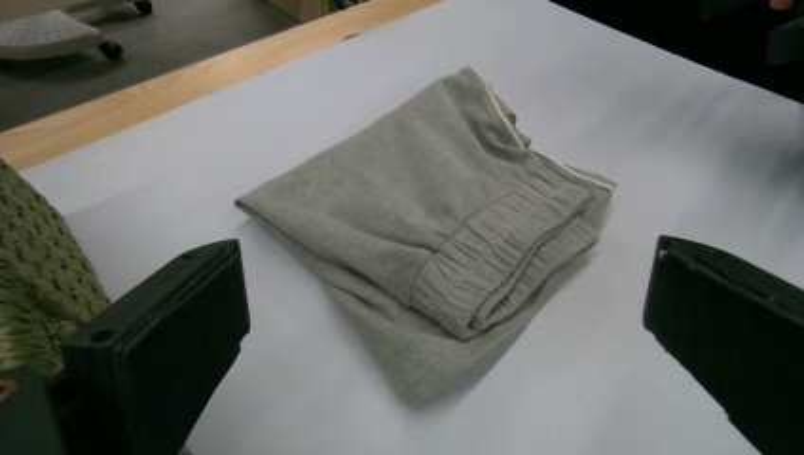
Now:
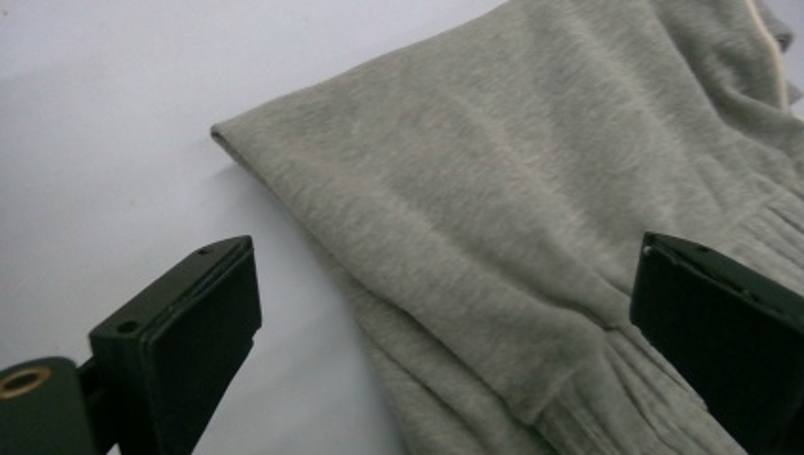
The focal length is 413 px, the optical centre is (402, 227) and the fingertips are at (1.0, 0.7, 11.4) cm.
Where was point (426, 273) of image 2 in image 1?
[348, 241]
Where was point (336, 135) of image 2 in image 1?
[299, 195]
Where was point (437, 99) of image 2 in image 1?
[349, 170]
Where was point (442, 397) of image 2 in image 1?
[364, 298]
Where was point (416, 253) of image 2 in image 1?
[342, 235]
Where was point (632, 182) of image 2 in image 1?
[441, 190]
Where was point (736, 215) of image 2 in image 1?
[493, 197]
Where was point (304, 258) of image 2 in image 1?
[291, 258]
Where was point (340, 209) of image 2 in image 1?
[305, 223]
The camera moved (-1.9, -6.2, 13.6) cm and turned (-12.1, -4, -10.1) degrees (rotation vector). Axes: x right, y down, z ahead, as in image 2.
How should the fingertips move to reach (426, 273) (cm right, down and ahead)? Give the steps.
Same point in image 1: (348, 241)
Lens distortion: small
Without the rotation = (348, 241) rotated by (12.1, 4, 10.1) degrees = (383, 146)
Shift in y = 146 - 273 = -127 px
Pixels from centre = 146 - 227 = -81 px
Depth = (focal length · move down - pixels from centre · move ahead) / shift = (413 · (-6.2) - (-81) · 13.6) / (-127) = (-2560.6 - (-1101.6)) / (-127) = -1459 / (-127) = 11.5 cm
Right of the camera = (x - centre x) · depth / focal length = (426 - 402) · 11.5 / 413 = 0.7 cm
Down from the camera = (y - centre y) · depth / focal length = (273 - 227) · 11.5 / 413 = 1.3 cm
Offset = (right, down, depth) - fingertips = (0.7, 1.3, 11.5) - (1.0, 0.7, 11.4) = (-0.3, 0.6, 0.1) cm
If I closed now, would that point be between the fingertips? yes
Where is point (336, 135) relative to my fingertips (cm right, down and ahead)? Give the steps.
Same point in image 1: (299, 195)
Lens distortion: small
Without the rotation = (299, 195) rotated by (12.1, 4, 10.1) degrees = (340, 90)
Shift in y = 90 - 135 = -45 px
Pixels from centre = 90 - 227 = -137 px
Depth = (focal length · move down - pixels from centre · move ahead) / shift = (413 · (-6.2) - (-137) · 13.6) / (-45) = (-2560.6 - (-1863.2)) / (-45) = -697.4 / (-45) = 15.5 cm
Right of the camera = (x - centre x) · depth / focal length = (336 - 402) · 15.5 / 413 = -2.5 cm
Down from the camera = (y - centre y) · depth / focal length = (135 - 227) · 15.5 / 413 = -3.5 cm
Offset = (right, down, depth) - fingertips = (-2.5, -3.5, 15.5) - (1.0, 0.7, 11.4) = (-3.5, -4.2, 4.1) cm
If I closed now, would that point be between the fingertips? no
